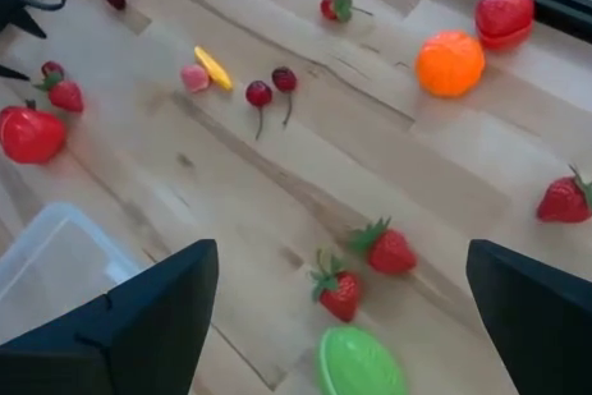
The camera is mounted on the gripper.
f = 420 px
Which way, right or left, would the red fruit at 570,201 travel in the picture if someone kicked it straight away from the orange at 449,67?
right
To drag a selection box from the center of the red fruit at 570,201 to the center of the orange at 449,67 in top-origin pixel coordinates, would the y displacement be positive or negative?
negative
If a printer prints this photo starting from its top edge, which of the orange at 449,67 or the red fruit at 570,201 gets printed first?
the orange
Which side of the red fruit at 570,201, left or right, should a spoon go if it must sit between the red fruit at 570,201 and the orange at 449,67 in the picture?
left
